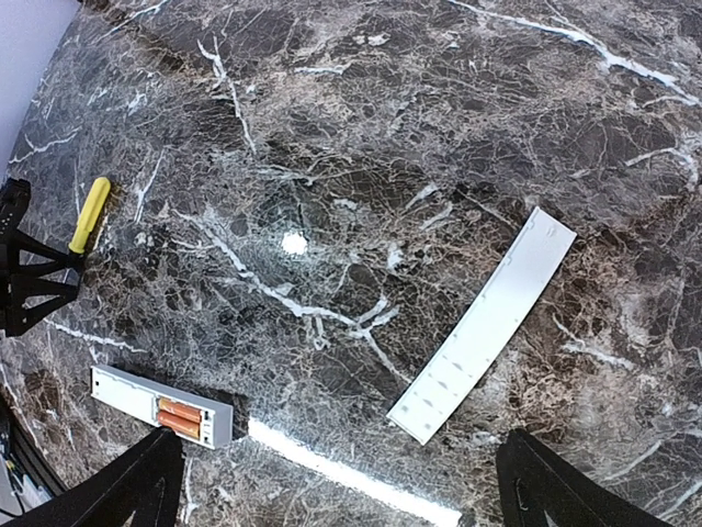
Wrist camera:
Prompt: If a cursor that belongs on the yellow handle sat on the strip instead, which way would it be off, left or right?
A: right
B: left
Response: A: right

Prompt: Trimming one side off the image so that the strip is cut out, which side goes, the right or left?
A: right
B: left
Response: A: right

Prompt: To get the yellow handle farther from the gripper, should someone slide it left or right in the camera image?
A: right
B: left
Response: B: left

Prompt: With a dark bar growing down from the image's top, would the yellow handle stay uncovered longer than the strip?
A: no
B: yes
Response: A: no

